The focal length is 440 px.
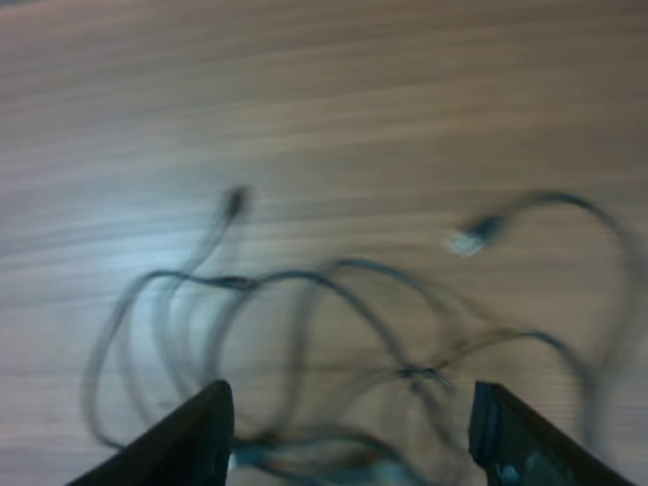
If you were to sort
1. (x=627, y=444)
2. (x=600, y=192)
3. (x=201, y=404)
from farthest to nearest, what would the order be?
(x=600, y=192) > (x=627, y=444) > (x=201, y=404)

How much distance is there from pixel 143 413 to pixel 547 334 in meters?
0.269

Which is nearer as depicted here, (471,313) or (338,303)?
(471,313)

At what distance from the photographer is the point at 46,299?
350 millimetres

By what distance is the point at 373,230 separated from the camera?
0.288 metres

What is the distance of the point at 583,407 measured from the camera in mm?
235

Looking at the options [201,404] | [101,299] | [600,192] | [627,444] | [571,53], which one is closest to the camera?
[201,404]

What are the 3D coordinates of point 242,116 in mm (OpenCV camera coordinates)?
(-60, -94, 333)

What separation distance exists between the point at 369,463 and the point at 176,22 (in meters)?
0.363

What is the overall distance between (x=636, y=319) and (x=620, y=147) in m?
0.104

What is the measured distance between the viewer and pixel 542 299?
9.90 inches

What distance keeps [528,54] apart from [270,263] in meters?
0.224

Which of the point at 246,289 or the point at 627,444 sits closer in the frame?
the point at 627,444

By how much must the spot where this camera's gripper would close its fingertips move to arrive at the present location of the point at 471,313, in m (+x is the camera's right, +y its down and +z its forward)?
(0.083, 0.009, 0.167)

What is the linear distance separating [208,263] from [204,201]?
0.152 ft

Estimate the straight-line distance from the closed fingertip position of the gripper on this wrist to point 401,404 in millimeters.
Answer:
184

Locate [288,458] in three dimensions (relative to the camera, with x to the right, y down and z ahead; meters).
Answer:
(-0.022, 0.135, 0.276)

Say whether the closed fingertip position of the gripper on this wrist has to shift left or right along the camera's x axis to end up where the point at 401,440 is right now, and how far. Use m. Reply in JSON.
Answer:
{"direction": "right", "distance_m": 0.039}

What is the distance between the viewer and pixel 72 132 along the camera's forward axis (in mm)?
375

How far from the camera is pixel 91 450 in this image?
31.5 cm

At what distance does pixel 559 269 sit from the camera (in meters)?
0.252

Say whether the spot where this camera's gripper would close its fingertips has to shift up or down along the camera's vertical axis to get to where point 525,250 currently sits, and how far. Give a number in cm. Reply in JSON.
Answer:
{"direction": "up", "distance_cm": 3.0}

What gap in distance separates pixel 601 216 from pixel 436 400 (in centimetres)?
14.9

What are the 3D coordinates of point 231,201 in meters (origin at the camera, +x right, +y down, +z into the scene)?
(-0.066, -0.030, 0.322)

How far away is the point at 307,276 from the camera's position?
0.295m

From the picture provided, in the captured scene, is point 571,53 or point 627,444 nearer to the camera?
point 627,444

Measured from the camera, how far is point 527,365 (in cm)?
24.7
